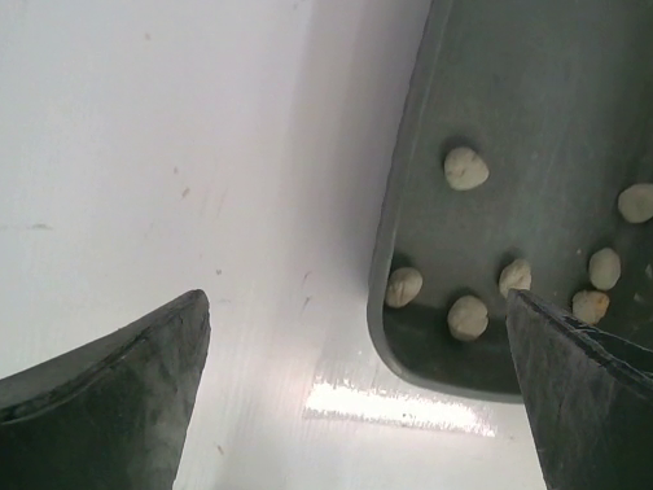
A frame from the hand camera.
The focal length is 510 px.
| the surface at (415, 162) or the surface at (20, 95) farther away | the surface at (415, 162) |
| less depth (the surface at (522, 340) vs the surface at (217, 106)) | the surface at (522, 340) |
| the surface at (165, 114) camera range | 0.323 m |
